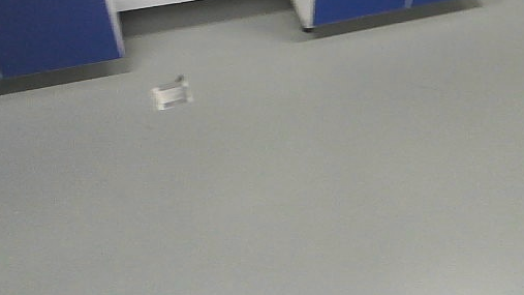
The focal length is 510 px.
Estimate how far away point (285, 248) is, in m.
1.41
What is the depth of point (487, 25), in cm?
205.3
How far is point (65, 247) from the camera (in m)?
1.43
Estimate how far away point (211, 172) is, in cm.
157.1
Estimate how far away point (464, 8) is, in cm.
207.4
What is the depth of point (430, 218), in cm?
148.2
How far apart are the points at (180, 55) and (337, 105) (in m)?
0.62
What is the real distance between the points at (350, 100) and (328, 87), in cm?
10.1
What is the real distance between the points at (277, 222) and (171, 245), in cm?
30.5
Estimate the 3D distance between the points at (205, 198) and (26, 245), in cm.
51.4
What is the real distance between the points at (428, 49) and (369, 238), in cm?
86.9
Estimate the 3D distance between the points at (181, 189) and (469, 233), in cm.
84.5
